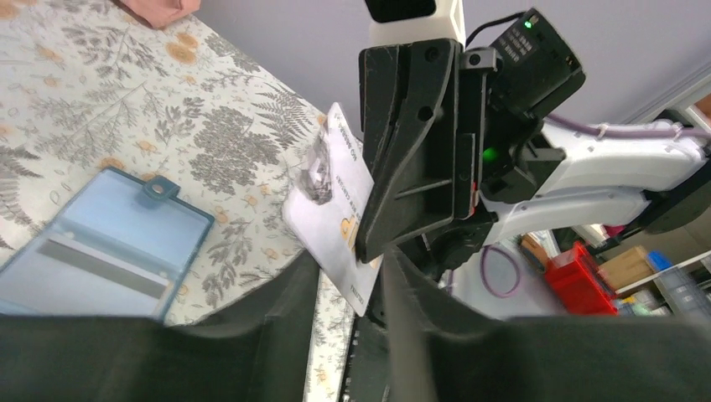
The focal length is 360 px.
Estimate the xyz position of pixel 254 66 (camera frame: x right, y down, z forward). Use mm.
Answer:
(-166, -224, 580)

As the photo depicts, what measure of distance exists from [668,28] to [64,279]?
31.50 inches

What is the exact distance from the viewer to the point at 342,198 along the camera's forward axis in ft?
0.475

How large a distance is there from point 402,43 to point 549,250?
89.2cm

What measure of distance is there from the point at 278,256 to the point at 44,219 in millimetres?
196

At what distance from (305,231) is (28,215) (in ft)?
0.865

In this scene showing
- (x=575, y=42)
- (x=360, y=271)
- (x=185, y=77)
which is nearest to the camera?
(x=360, y=271)

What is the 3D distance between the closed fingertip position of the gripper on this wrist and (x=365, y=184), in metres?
0.032

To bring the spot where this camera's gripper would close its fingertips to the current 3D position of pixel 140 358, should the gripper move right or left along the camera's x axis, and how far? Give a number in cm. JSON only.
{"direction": "left", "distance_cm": 1.7}

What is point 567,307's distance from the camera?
2.525 ft

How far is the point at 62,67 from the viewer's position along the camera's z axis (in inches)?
14.02

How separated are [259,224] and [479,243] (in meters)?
0.243

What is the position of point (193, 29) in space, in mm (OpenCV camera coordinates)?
(-246, -263, 536)

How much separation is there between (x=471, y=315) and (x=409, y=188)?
118 millimetres

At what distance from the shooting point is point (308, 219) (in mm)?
124

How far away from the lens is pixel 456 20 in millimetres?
202

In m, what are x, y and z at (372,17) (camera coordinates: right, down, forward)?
(0.009, -0.111, 0.213)

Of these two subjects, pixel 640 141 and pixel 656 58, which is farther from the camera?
pixel 656 58

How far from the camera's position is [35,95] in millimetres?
320

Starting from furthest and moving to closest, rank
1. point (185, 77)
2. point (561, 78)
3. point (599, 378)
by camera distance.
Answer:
point (185, 77), point (561, 78), point (599, 378)

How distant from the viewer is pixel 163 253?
0.974ft

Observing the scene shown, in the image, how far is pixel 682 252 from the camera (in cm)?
377.5

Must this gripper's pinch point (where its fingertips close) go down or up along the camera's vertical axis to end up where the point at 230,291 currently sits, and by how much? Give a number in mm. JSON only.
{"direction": "down", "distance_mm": 59}

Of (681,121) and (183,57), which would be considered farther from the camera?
(183,57)

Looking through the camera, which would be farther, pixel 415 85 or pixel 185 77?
pixel 185 77

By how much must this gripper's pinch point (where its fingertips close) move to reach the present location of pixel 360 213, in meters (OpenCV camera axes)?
(0.004, -0.015, 0.012)

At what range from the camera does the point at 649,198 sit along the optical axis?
40.3 cm
